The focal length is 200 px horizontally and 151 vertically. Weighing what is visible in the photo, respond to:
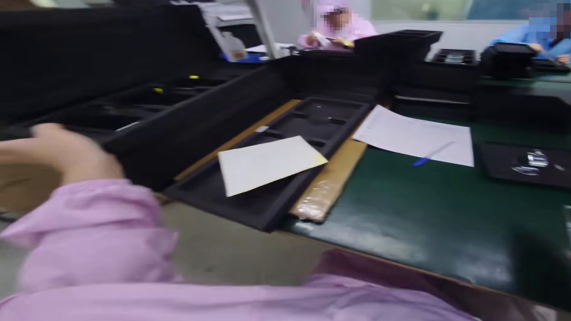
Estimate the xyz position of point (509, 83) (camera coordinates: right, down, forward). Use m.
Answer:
(0.954, -0.439, 0.541)

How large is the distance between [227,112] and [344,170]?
341mm

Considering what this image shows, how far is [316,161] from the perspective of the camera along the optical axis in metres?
0.407

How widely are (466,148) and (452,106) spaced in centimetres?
22.7

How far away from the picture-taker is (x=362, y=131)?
1.580 ft

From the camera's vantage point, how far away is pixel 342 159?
43.5 centimetres

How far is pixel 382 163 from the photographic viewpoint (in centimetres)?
41.6

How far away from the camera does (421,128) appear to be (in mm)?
448

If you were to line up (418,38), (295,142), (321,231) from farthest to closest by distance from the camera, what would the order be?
(418,38)
(295,142)
(321,231)

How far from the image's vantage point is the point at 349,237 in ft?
1.095

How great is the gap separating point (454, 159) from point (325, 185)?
304mm

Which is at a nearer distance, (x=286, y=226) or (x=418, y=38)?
(x=286, y=226)

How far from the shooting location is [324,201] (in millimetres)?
380

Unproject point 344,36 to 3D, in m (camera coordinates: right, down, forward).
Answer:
(0.350, -1.082, 1.145)

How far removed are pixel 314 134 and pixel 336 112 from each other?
0.137m

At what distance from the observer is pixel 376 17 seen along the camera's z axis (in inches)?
59.45

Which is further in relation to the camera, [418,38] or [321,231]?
[418,38]

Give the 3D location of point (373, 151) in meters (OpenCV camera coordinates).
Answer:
(0.203, -0.025, 0.445)

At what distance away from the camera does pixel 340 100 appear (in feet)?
1.982

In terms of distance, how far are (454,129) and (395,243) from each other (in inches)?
16.63

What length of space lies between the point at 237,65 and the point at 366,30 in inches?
44.62

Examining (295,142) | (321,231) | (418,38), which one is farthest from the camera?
(418,38)
